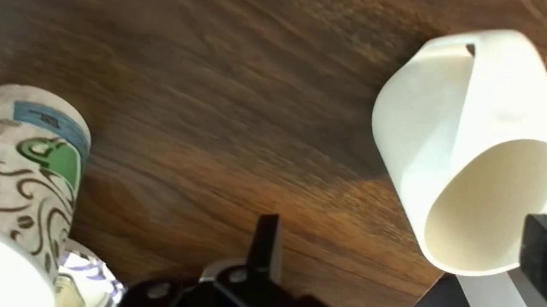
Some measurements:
what depth is the mug at column 432, row 113 at
I need it in centimeters.
20.0 cm.
How far is the spot at column 39, row 261 from me, looking through this camera, in centimeters?
17.9 cm.
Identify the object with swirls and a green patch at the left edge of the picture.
It is a patterned paper cup.
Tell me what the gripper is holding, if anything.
The gripper isn't holding anything.
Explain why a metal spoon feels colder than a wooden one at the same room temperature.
Metal conducts heat away from your hand faster than wood does.
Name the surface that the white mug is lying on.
on a dark wooden surface
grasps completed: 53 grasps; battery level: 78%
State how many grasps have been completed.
53 grasps
